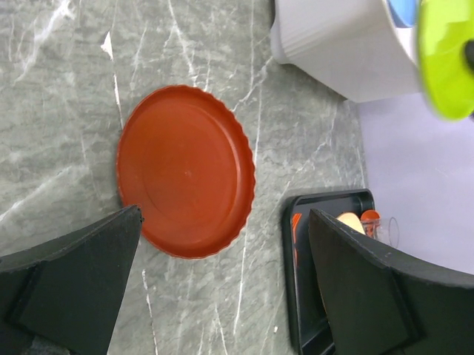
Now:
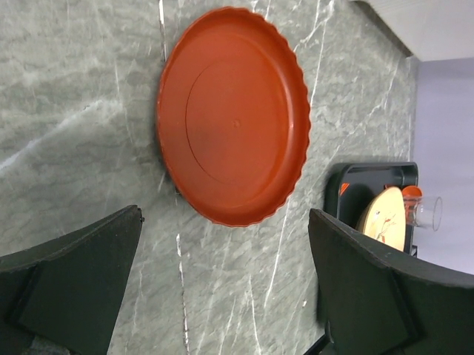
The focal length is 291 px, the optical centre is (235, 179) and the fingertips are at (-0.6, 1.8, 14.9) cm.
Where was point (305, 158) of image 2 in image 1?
[253, 195]
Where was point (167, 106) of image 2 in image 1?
[124, 165]
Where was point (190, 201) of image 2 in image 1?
[152, 240]
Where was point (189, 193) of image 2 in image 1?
[150, 234]
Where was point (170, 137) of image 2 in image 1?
[130, 189]
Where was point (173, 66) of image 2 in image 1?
[128, 134]
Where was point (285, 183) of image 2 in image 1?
[238, 218]
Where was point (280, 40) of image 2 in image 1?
[218, 103]
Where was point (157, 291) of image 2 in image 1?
[127, 323]
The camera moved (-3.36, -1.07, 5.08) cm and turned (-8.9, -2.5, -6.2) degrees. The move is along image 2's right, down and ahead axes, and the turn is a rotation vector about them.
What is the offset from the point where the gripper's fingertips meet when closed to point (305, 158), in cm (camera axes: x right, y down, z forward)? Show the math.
In image 1: (253, 195)
Lens distortion: small
With the camera's turn undone = (253, 195) rotated by (8.9, 2.5, 6.2) degrees = (266, 152)
Parallax in x = 266 − 305 = -39 px
Pixels from centre = 266 − 235 = 31 px
Depth = (focal length × move right − pixels from centre × move ahead) ÷ parallax = (291 × (-3.36) − 31 × 5.08) ÷ (-39) = (-977.76 − 157.48) ÷ (-39) = -1135.24 ÷ (-39) = 29.1 cm
Right of the camera = (x − centre x) × depth ÷ focal length = (305 − 235) × 29.1 ÷ 291 = 7.0 cm
Down from the camera = (y − centre y) × depth ÷ focal length = (158 − 179) × 29.1 ÷ 291 = -2.1 cm
Offset = (right, down, depth) − fingertips = (7.0, -2.1, 29.1) − (-0.6, 1.8, 14.9) = (7.6, -3.9, 14.2) cm
Between the fingers? no
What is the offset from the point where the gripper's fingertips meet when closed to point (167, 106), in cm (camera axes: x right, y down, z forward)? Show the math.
In image 1: (124, 165)
Lens distortion: small
With the camera's turn undone = (124, 165) rotated by (8.9, 2.5, 6.2) degrees = (141, 108)
Parallax in x = 141 − 167 = -26 px
Pixels from centre = 141 − 235 = -94 px
Depth = (focal length × move right − pixels from centre × move ahead) ÷ parallax = (291 × (-3.36) − (-94) × 5.08) ÷ (-26) = (-977.76 − (-477.52)) ÷ (-26) = -500.24 ÷ (-26) = 19.2 cm
Right of the camera = (x − centre x) × depth ÷ focal length = (167 − 235) × 19.2 ÷ 291 = -4.5 cm
Down from the camera = (y − centre y) × depth ÷ focal length = (106 − 179) × 19.2 ÷ 291 = -4.8 cm
Offset = (right, down, depth) − fingertips = (-4.5, -4.8, 19.2) − (-0.6, 1.8, 14.9) = (-3.9, -6.6, 4.3) cm
Between the fingers? no
